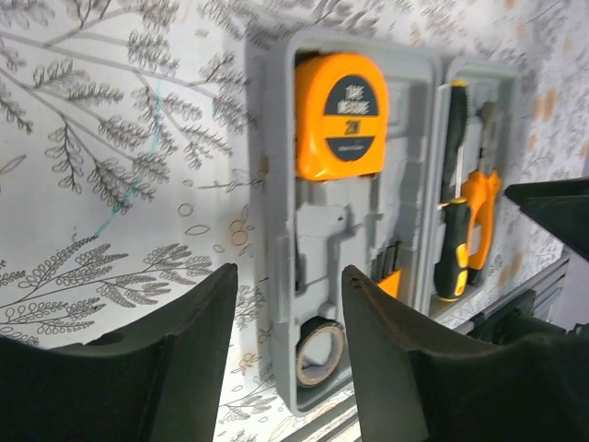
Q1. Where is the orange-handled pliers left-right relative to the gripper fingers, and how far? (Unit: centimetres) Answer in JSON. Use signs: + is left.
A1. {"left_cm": -15.3}

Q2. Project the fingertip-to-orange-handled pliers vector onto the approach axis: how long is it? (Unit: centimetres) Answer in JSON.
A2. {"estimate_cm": 12.4}

